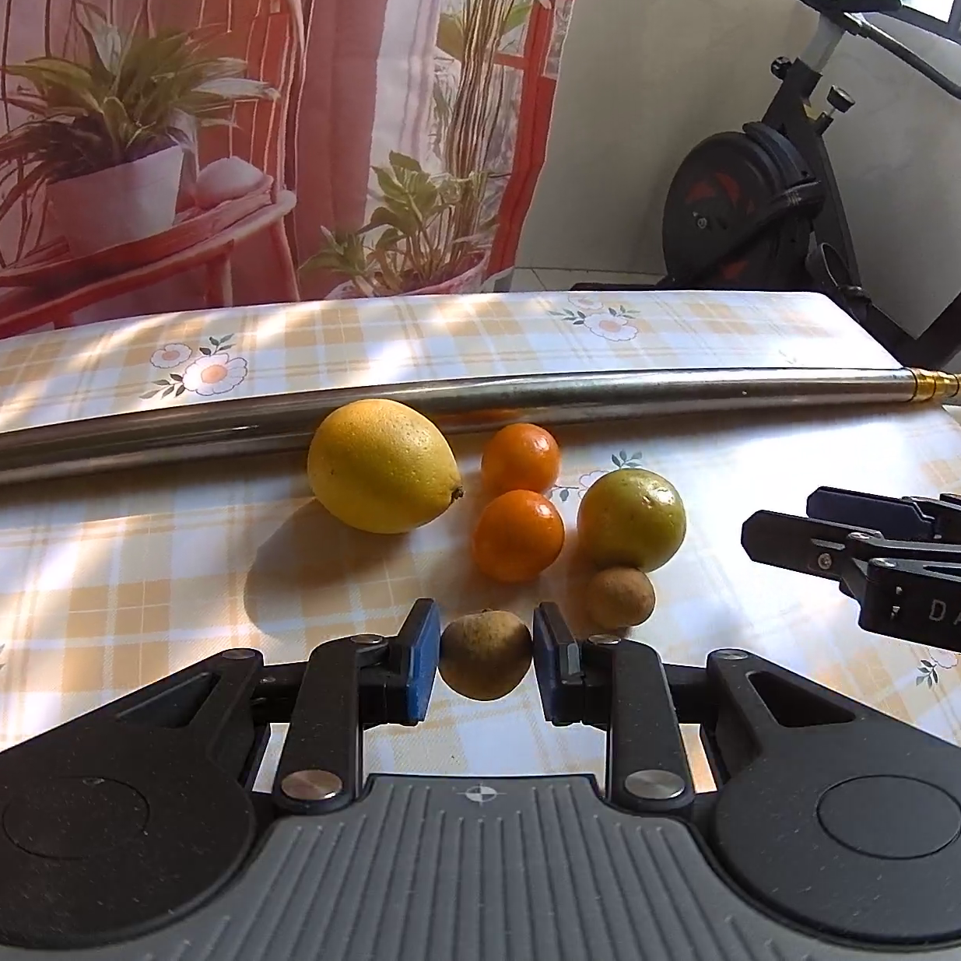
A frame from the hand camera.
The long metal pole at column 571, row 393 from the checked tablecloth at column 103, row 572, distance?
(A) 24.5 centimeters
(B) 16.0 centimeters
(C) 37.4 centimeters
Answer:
A
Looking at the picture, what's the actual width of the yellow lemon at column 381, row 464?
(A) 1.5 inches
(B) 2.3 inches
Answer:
B
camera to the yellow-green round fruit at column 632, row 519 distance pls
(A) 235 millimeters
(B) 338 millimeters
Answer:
A
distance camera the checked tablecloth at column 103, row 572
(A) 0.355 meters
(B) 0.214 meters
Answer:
B
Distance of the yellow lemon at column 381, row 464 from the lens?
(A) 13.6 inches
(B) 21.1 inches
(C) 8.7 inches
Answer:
C
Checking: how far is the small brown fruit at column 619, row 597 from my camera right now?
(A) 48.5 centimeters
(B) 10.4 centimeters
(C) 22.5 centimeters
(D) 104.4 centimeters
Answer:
C
